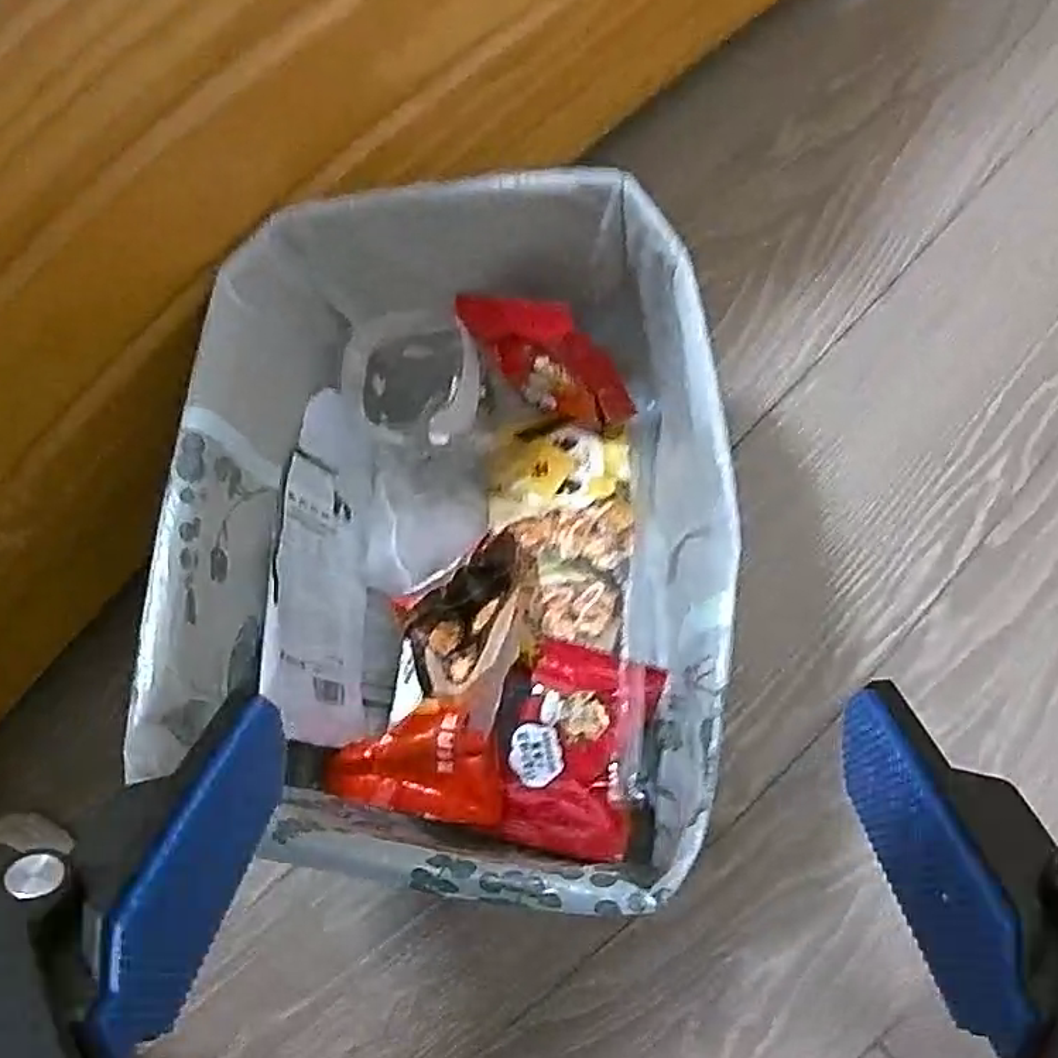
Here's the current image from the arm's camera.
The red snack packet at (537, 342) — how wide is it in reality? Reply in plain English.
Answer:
About 1.9 inches across.
